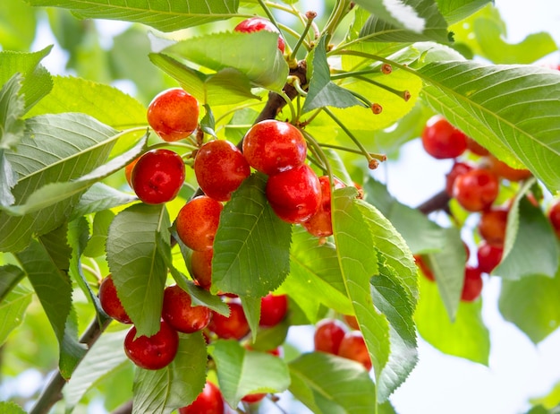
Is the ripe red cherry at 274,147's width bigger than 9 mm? Yes.
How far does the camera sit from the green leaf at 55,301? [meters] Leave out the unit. 0.366
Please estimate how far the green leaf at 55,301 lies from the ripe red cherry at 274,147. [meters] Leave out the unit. 0.100
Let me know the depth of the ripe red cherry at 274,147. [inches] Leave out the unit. 13.3
